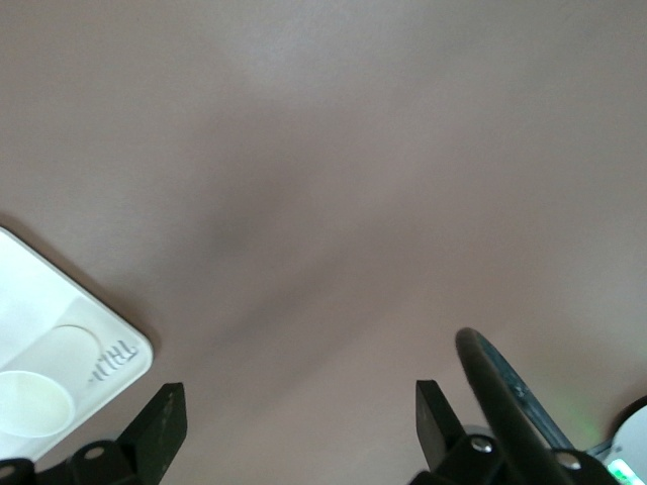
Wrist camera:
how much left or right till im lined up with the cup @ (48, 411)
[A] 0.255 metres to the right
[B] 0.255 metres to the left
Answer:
[B]
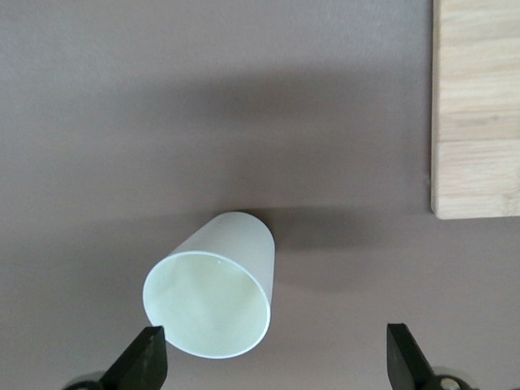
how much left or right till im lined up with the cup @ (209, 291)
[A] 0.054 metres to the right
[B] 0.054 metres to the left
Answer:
[B]
